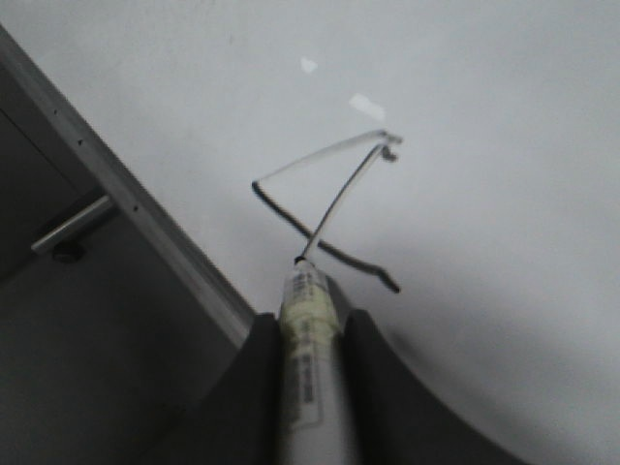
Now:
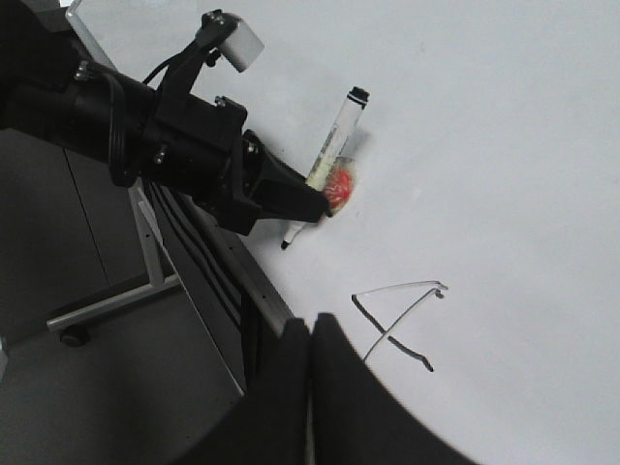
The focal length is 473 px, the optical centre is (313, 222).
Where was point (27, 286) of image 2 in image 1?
out of view
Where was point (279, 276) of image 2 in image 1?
[148, 172]
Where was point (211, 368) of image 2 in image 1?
hidden
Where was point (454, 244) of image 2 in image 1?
[403, 50]
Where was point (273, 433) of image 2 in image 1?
on the gripper
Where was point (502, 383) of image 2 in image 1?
[523, 299]
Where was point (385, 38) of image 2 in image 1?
out of view
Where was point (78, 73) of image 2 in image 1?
moved
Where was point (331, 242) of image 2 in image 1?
[206, 99]
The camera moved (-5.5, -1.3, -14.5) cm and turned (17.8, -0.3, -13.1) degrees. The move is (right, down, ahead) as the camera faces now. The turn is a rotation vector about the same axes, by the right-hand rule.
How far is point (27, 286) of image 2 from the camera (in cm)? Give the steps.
Same point in image 1: out of view, so can't triangulate
Estimated depth ≈ 126.7 cm
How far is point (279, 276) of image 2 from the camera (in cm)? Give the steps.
Same point in image 1: (148, 172)
Lens distortion: small
Without the rotation = (148, 172) rotated by (-17.8, 0.3, 13.1) degrees = (149, 283)
Parallax in x = 149 − 279 = -130 px
Pixels from centre = 149 − 313 = -164 px
Depth = (focal length × move right − pixels from centre × move ahead) / parallax = (473 × (-5.5) − (-164) × (-14.5)) / (-130) = (-2601.5 − 2378) / (-130) = -4979.5 / (-130) = 38.3 cm
